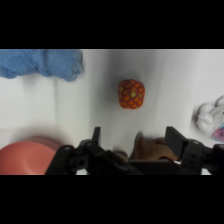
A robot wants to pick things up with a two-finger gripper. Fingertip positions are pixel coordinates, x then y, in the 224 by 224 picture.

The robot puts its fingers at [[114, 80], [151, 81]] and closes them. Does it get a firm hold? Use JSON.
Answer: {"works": false, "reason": "slips"}

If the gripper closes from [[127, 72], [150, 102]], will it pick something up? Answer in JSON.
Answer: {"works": false, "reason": "slips"}

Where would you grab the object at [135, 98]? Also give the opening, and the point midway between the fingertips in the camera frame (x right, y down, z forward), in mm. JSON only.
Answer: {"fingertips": [[113, 94], [149, 94]], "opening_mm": 82, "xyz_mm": [43, -44, 274]}

